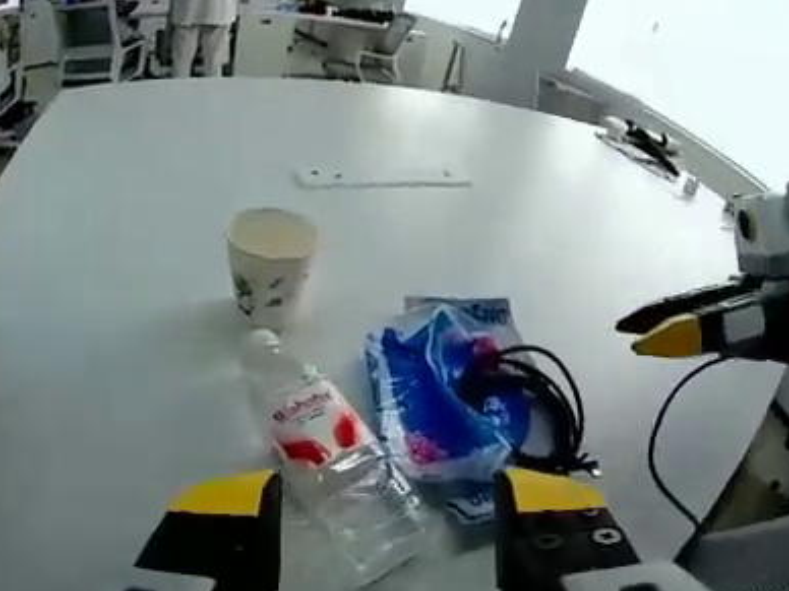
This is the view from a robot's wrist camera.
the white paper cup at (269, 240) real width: 0.06m
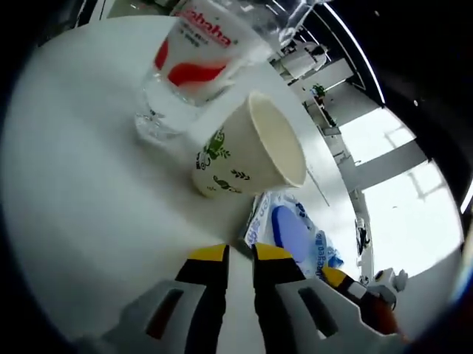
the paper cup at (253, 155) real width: 0.06m
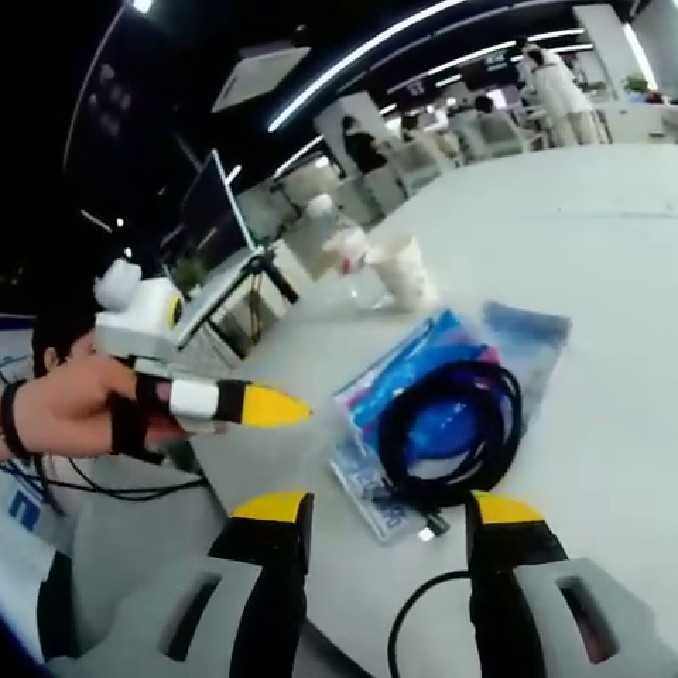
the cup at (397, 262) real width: 0.05m
